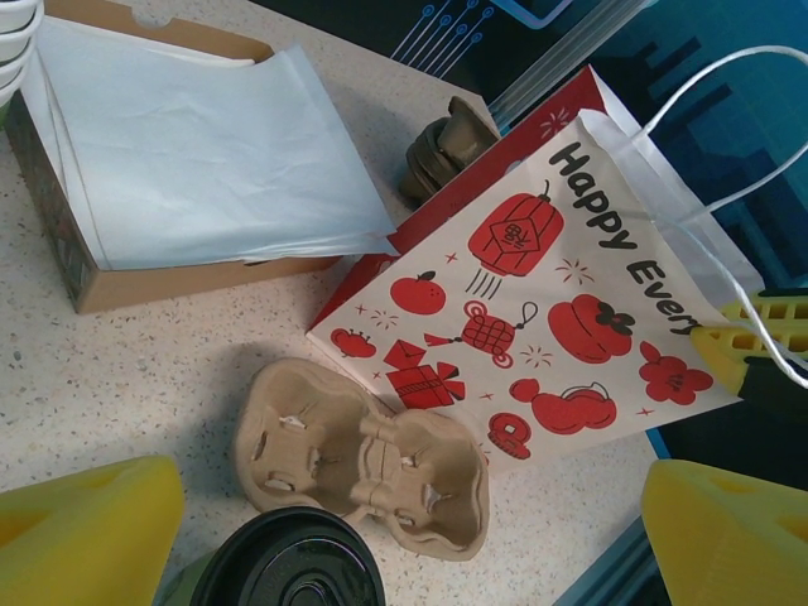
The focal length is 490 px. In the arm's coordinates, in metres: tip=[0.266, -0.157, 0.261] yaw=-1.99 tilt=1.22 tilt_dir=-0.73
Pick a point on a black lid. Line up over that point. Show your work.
Black lid: pixel (296, 556)
Going straight down, the gripper lands at: (100, 589)
Error right in the image: about 0.045 m
Error up in the image: about 0.007 m
Image right, in the arm's axes = (cos(yaw), sin(yaw)) = (cos(-1.99), sin(-1.99)) = (-0.407, -0.913)
Image up, in the arm's axes = (-sin(yaw), cos(yaw)) = (0.913, -0.407)
Move = error right * image right + error up * image up = 0.045 * (-0.407, -0.913) + 0.007 * (0.913, -0.407) = (-0.012, -0.044) m
Target = tip + move = (0.266, -0.157) + (-0.012, -0.044) = (0.254, -0.201) m
Distance to move = sqrt((-0.012)^2 + (-0.044)^2) = 0.046 m
Lined up already (within 0.02 m)? 0.046 >= 0.02, so no
